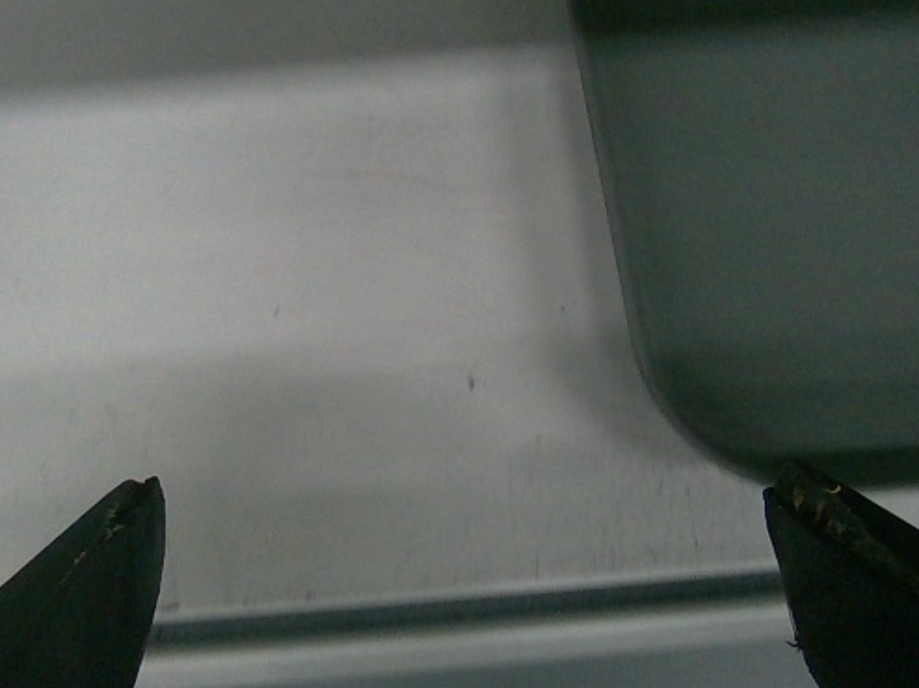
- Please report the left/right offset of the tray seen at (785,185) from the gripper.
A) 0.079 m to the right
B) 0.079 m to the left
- A
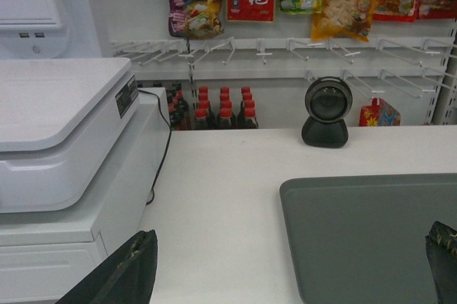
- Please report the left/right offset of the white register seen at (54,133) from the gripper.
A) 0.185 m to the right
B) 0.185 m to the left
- B
